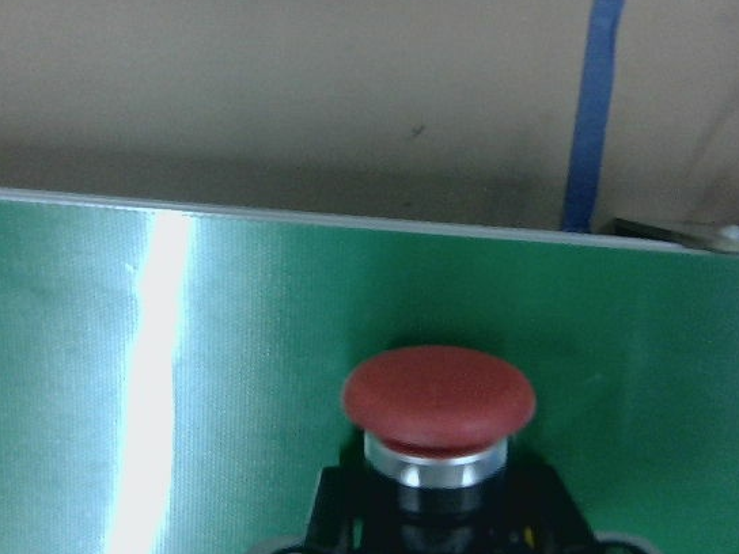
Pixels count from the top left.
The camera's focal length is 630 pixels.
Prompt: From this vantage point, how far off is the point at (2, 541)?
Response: 16.9 cm

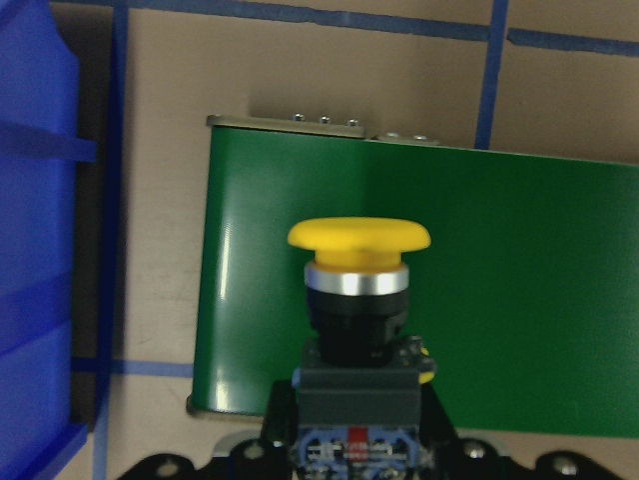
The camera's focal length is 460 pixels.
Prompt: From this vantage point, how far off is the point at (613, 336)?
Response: 25.0 cm

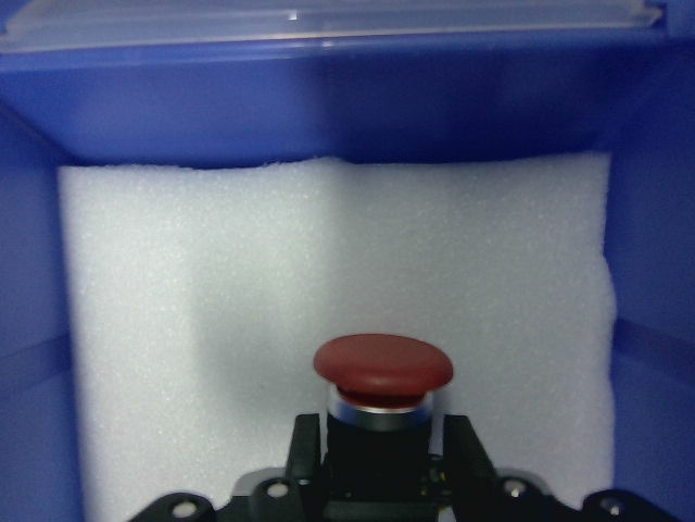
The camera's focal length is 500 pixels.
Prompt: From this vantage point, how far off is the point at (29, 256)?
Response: 14.6 cm

